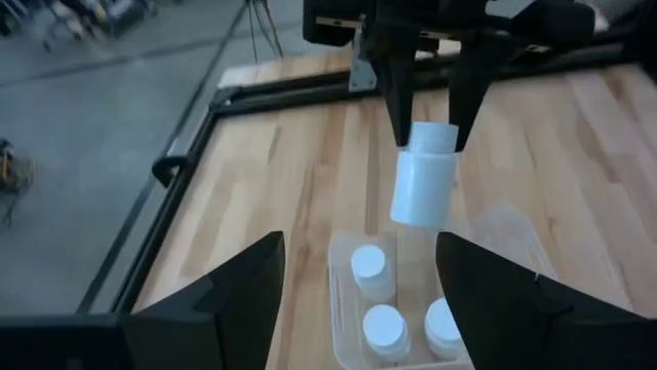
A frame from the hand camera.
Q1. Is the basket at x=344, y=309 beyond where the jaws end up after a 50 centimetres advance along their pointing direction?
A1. no

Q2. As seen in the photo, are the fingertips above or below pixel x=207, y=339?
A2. above

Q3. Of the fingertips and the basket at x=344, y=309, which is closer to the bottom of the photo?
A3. the basket at x=344, y=309

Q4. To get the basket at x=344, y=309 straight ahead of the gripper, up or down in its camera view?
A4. down

